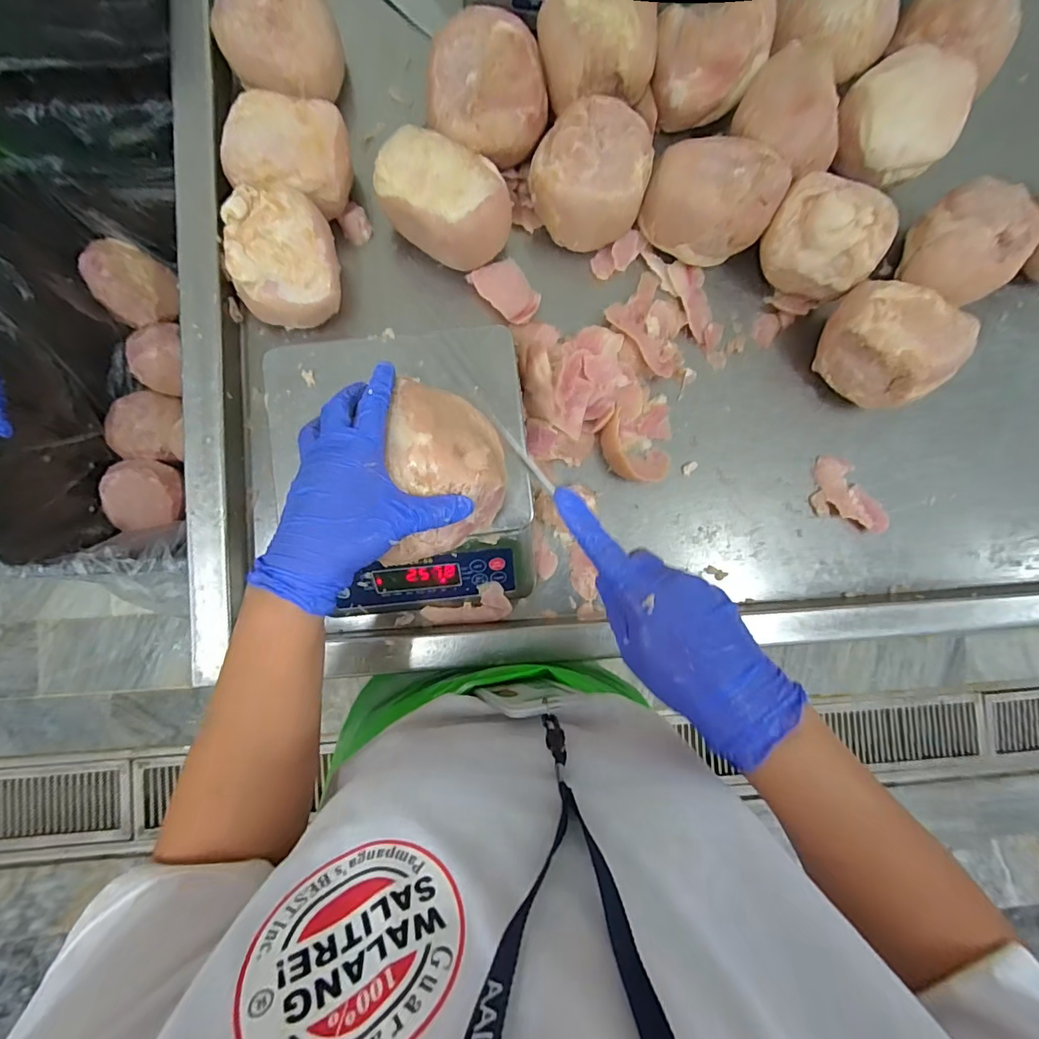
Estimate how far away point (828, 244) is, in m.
0.50
